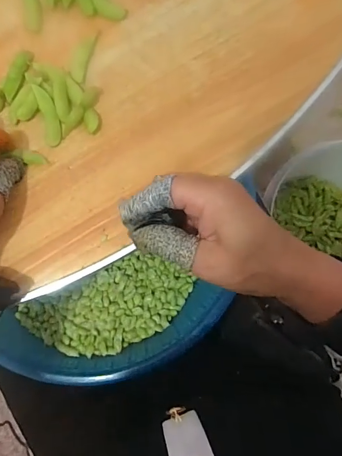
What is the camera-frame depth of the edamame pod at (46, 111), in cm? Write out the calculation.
Edges: (37, 84), (54, 146)
True span across the view ≈ 5.6 cm
Apparent span = √((54 − 37)² + (146 − 84)²) = 64 px
Focal length ≈ 380 px
Depth = focal length × true span / apparent span = 380 × 5.6 / 64 = 33.2 cm
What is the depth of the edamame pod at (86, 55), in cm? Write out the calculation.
Edges: (97, 32), (81, 84)
True span across the view ≈ 4.8 cm
Apparent span = √((97 − 81)² + (84 − 32)²) = 54 px
Depth = focal length × true span / apparent span = 380 × 4.8 / 54 = 33.8 cm
